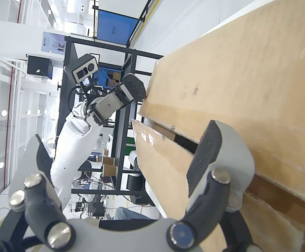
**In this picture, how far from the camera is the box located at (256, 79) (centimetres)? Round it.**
12 cm.

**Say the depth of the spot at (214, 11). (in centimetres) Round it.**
142 cm.

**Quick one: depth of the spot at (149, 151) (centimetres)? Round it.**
29 cm.

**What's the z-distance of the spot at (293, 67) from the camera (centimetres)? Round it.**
10 cm.

